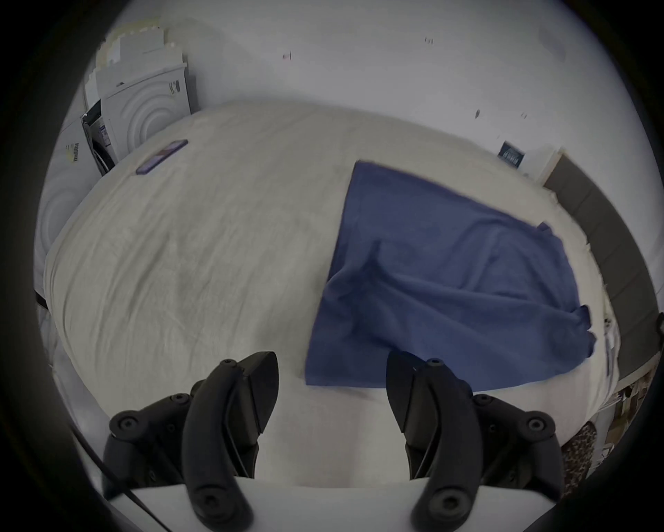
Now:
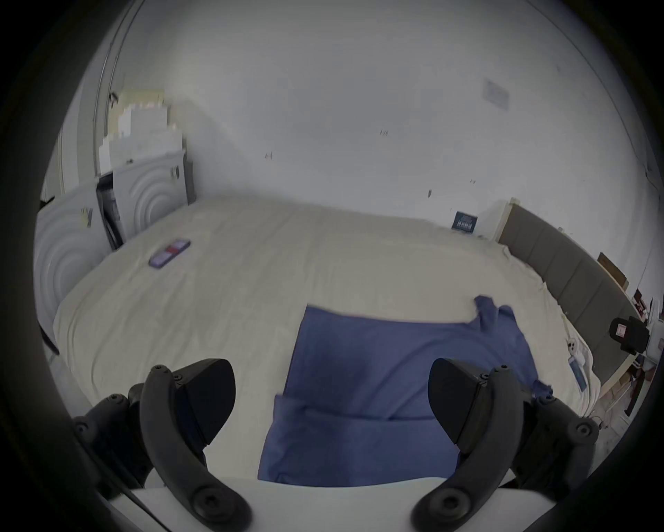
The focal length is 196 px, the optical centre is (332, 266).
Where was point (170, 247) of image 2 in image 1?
[162, 150]
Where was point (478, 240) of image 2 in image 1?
[524, 177]
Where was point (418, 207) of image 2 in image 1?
[463, 125]
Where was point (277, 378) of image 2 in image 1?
[303, 302]
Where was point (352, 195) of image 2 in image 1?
[388, 100]
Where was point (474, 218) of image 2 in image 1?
[521, 155]
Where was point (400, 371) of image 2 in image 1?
[486, 300]
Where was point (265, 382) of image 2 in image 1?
[279, 310]
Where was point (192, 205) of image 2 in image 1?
[195, 114]
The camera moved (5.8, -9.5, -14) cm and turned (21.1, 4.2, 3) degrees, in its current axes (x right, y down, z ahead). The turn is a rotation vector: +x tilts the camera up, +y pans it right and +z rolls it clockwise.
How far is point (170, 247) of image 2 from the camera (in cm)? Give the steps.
In image 1: (162, 150)
Lens distortion: too large to triangulate
Estimated depth ≈ 55.5 cm
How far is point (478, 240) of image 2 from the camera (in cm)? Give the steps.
In image 1: (524, 177)
Lens distortion: too large to triangulate
Estimated depth ≈ 98.2 cm
